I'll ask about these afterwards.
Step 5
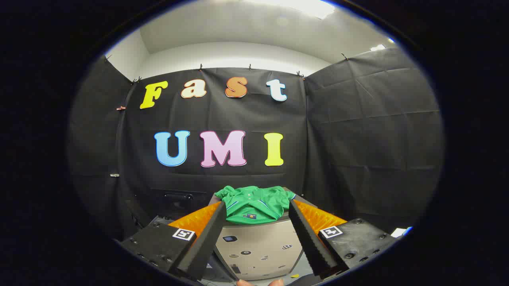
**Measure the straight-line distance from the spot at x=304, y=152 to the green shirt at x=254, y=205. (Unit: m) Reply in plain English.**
About 0.864 m apart.

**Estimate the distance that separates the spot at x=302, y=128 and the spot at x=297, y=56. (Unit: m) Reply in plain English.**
Straight line: 1.244 m.

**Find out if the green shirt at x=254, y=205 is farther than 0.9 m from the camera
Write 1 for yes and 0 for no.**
0

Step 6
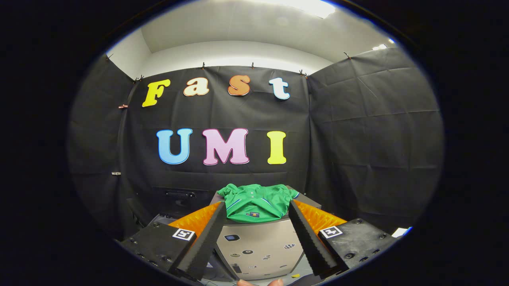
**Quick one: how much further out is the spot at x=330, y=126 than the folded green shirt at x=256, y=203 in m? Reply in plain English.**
Around 0.517 m, I think.

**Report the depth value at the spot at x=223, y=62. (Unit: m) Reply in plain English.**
Maybe 1.020 m.

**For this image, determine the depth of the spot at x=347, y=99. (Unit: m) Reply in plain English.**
About 0.723 m from the camera.

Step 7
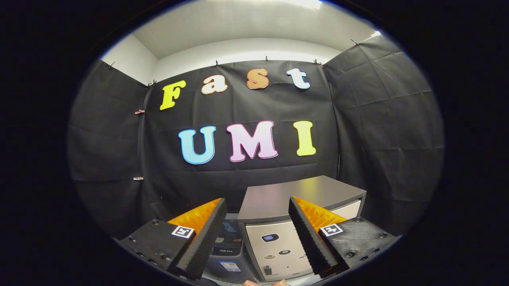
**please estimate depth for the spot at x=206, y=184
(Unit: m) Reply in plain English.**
Maybe 0.914 m.

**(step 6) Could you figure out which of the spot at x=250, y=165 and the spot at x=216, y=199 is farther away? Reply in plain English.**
The spot at x=250, y=165, by depth.

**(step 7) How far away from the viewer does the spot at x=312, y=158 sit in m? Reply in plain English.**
Roughly 0.950 m.

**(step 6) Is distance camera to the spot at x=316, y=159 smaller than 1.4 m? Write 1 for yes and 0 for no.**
1

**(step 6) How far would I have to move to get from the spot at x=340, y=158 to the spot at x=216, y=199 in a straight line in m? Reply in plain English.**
They're about 0.841 m apart.

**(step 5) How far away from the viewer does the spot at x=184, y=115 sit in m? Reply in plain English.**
About 0.916 m from the camera.

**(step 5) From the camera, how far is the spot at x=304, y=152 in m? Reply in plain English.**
Roughly 1.118 m.

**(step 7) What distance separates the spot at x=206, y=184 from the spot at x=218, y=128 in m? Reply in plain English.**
I'd say 0.513 m.

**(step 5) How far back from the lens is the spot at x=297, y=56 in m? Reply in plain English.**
That's 1.285 m.

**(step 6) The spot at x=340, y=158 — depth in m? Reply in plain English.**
0.802 m or so.

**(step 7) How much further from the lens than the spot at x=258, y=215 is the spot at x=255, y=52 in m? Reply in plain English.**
It's 0.740 m deeper.

